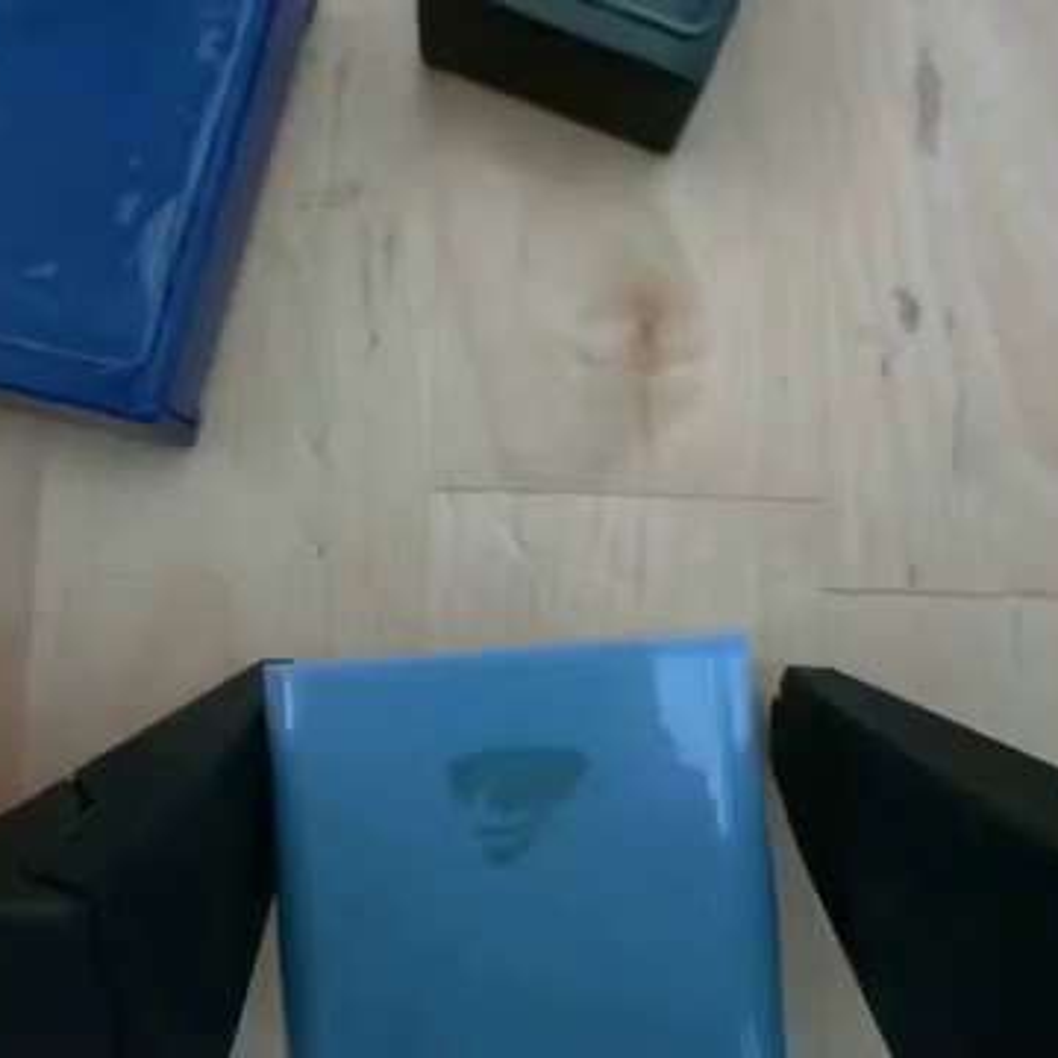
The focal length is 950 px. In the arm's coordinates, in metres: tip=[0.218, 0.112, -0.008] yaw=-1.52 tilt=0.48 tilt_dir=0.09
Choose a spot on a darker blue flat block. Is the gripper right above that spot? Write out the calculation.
Darker blue flat block: at (98, 189)
Going straight down, the gripper lands at: (530, 691)
Error right in the picture: about -0.046 m
Error up in the picture: about 0.053 m
Picture right, in the arm's axes = (cos(yaw), sin(yaw)) = (cos(-1.52), sin(-1.52)) = (0.051, -0.999)
Picture up, in the arm's axes = (-sin(yaw), cos(yaw)) = (0.999, 0.051)
Move = error right * picture right + error up * picture up = -0.046 * (0.051, -0.999) + 0.053 * (0.999, 0.051) = (0.051, 0.049) m
Target = tip + move = (0.218, 0.112) + (0.051, 0.049) = (0.269, 0.161) m
Distance to move = sqrt(0.051^2 + 0.049^2) = 0.071 m
Lined up (within 0.02 m)? 0.071 >= 0.02, so no
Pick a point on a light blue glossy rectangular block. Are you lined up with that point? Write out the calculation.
Light blue glossy rectangular block: at (524, 856)
Going straight down, the gripper lands at: (530, 691)
Error right in the picture: about -0.003 m
Error up in the picture: about -0.012 m
Picture right, in the arm's axes = (cos(yaw), sin(yaw)) = (cos(-1.52), sin(-1.52)) = (0.051, -0.999)
Picture up, in the arm's axes = (-sin(yaw), cos(yaw)) = (0.999, 0.051)
Move = error right * picture right + error up * picture up = -0.003 * (0.051, -0.999) + (-0.012) * (0.999, 0.051) = (-0.012, 0.002) m
Target = tip + move = (0.218, 0.112) + (-0.012, 0.002) = (0.206, 0.114) m
Distance to move = sqrt((-0.012)^2 + 0.002^2) = 0.012 m
Lined up (within 0.02 m)? 0.012 < 0.02, so yes
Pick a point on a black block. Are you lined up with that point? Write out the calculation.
Black block: at (580, 63)
Going straight down, the gripper lands at: (530, 691)
Error right in the picture: about 0.006 m
Error up in the picture: about 0.072 m
Picture right, in the arm's axes = (cos(yaw), sin(yaw)) = (cos(-1.52), sin(-1.52)) = (0.051, -0.999)
Picture up, in the arm's axes = (-sin(yaw), cos(yaw)) = (0.999, 0.051)
Move = error right * picture right + error up * picture up = 0.006 * (0.051, -0.999) + 0.072 * (0.999, 0.051) = (0.072, -0.002) m
Target = tip + move = (0.218, 0.112) + (0.072, -0.002) = (0.290, 0.110) m
Distance to move = sqrt(0.072^2 + (-0.002)^2) = 0.072 m
Lined up (within 0.02 m)? 0.072 >= 0.02, so no
